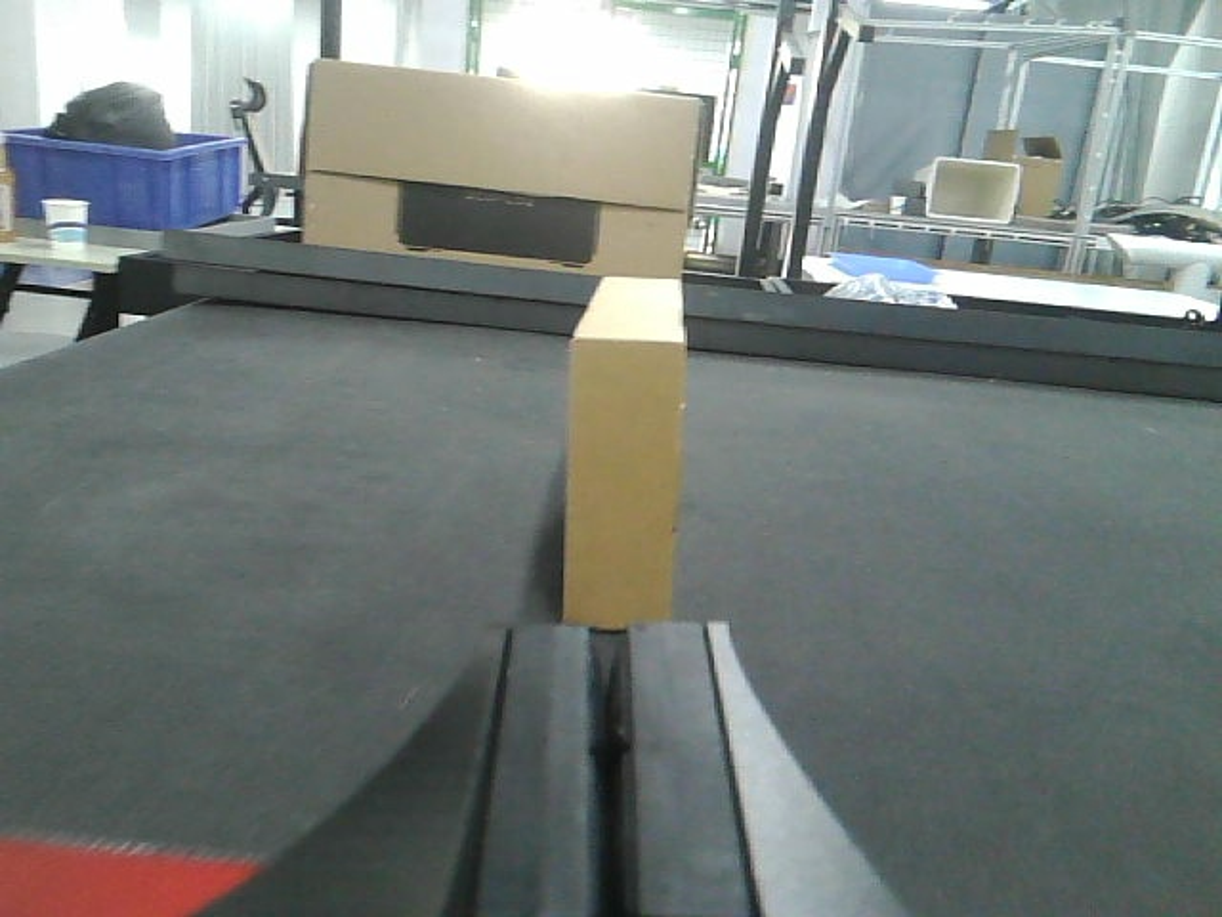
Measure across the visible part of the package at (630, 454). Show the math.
Actual span ≈ 5.0 cm
Edge pixels: (568, 452), (681, 456)
Span in pixels = √((681 - 568)² + (456 - 452)²) = 113 px
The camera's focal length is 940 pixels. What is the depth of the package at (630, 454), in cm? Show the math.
Depth = focal length · actual span / span in pixels = 940 · 5.0 / 113 = 41.6 cm
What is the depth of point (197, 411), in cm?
74.8
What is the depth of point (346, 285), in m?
1.110
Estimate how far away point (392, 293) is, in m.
1.111
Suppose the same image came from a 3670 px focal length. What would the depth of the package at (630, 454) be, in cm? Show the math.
Depth = focal length · actual span / span in pixels = 3670 · 5.0 / 113 = 162.4 cm
